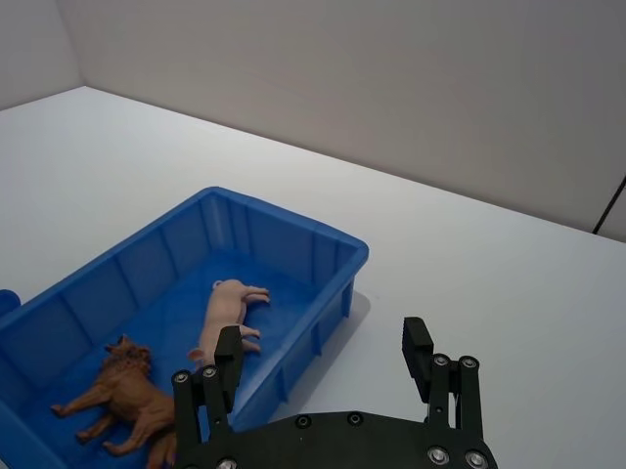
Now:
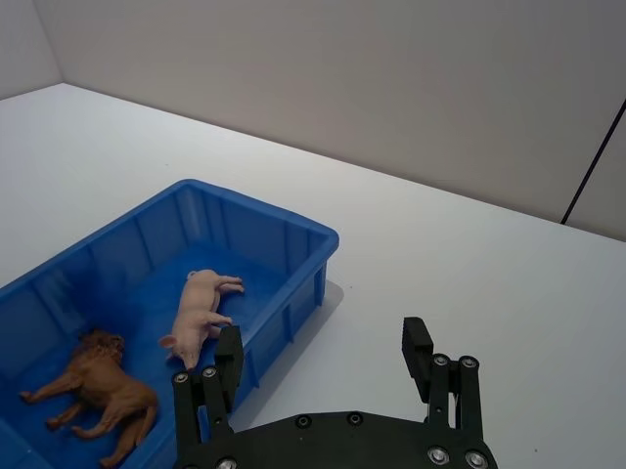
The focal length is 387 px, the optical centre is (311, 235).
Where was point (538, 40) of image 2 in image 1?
[575, 44]
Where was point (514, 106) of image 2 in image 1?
[546, 112]
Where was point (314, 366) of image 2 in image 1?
[343, 381]
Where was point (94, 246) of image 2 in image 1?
[122, 257]
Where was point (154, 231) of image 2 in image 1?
[179, 240]
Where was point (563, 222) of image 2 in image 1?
[595, 231]
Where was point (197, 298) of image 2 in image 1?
[223, 309]
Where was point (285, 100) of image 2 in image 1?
[307, 104]
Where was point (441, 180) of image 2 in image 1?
[467, 186]
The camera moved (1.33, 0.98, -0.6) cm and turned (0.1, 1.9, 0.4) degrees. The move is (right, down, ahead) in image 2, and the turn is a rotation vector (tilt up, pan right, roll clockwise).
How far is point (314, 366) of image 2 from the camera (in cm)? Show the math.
Match in image 1: (343, 381)
Lens distortion: small
Without the rotation = (343, 381) rotated by (-0.1, -1.9, -0.4) degrees = (331, 381)
Disparity in x = 331 - 314 = 17 px
Pixels from centre = 331 - 311 = 20 px
Depth = (focal length · move right - pixels from centre · move ahead) / disparity = (387 · 1.33 - 20 · (-0.6)) / 17 = (514.71 - (-12)) / 17 = 526.71 / 17 = 31.0 cm
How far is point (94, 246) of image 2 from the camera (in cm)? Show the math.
Match in image 1: (122, 257)
Lens distortion: small
Without the rotation = (122, 257) rotated by (-0.1, -1.9, -0.4) degrees = (106, 259)
Disparity in y = 259 - 246 = 13 px
Pixels from centre = 259 - 235 = 24 px
Depth = (focal length · move down - pixels from centre · move ahead) / disparity = (387 · 0.98 - 24 · (-0.6)) / 13 = (379.26 - (-14.4)) / 13 = 393.66 / 13 = 30.3 cm
